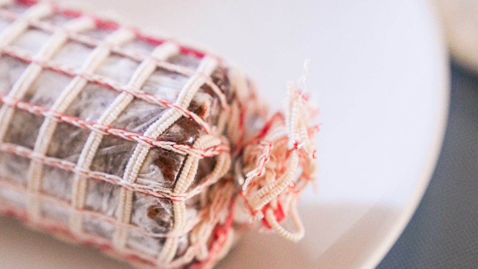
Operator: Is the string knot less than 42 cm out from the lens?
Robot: Yes.
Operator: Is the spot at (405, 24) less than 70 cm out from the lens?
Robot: Yes.
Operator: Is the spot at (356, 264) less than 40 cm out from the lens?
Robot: Yes.
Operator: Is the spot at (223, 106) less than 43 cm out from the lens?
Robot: Yes.
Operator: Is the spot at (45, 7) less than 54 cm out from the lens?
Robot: Yes.
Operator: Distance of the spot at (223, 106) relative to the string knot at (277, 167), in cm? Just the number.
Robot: 2.1
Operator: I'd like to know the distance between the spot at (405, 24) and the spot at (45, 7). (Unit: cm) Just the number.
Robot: 11.4
